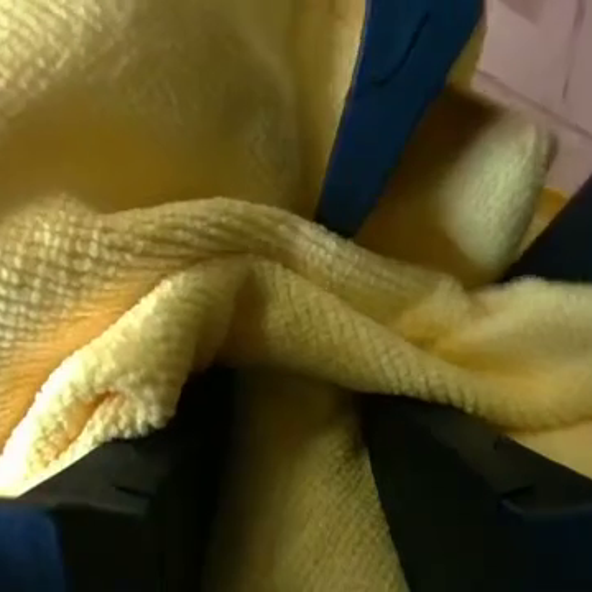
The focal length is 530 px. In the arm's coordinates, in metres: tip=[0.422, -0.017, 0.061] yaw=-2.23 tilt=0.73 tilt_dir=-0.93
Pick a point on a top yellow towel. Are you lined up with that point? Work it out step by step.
Top yellow towel: pixel (286, 356)
Where the gripper would land, going straight down: (300, 394)
Error right in the picture ~ -0.010 m
Error up in the picture ~ 0.003 m
Picture right, in the arm's axes = (cos(yaw), sin(yaw)) = (cos(-2.23), sin(-2.23)) = (-0.612, -0.790)
Picture up, in the arm's axes = (-sin(yaw), cos(yaw)) = (0.790, -0.612)
Move = error right * picture right + error up * picture up = -0.010 * (-0.612, -0.790) + 0.003 * (0.790, -0.612) = (0.008, 0.006) m
Target = tip + move = (0.422, -0.017) + (0.008, 0.006) = (0.430, -0.011) m
Distance to move = sqrt(0.008**2 + 0.006**2) = 0.010 m
Lined up (within 0.02 m)? 0.010 < 0.02, so yes
